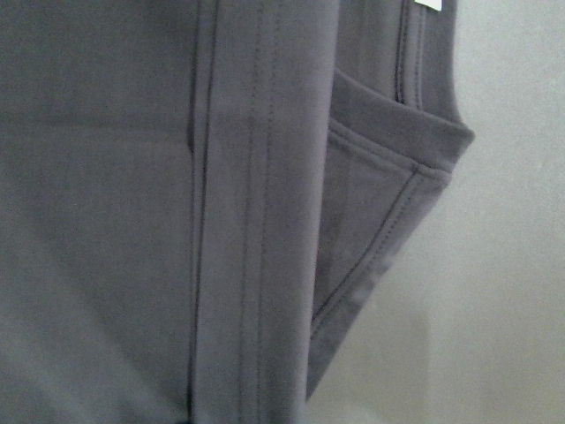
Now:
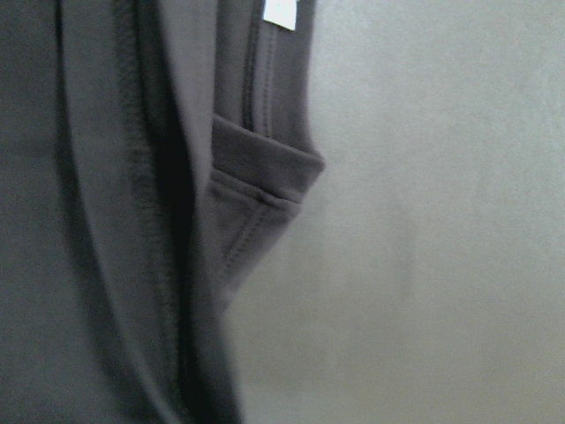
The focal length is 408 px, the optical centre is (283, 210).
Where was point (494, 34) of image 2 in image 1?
out of view
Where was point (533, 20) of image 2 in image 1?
out of view
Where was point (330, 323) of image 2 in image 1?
[479, 287]
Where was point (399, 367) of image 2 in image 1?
[543, 331]
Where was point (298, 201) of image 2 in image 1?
[450, 171]
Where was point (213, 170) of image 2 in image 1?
[374, 143]
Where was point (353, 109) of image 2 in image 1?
[497, 85]
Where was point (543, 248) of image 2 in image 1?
out of view
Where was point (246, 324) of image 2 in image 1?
[405, 285]
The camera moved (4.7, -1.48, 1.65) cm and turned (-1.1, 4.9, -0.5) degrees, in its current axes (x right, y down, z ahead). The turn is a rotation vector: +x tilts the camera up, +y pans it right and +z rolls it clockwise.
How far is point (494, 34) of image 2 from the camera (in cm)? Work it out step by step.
Match in image 1: out of view, so can't triangulate
Estimated depth ≈ 17.4 cm
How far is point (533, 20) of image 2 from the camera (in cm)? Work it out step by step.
Match in image 1: out of view, so can't triangulate
Estimated depth ≈ 17.9 cm
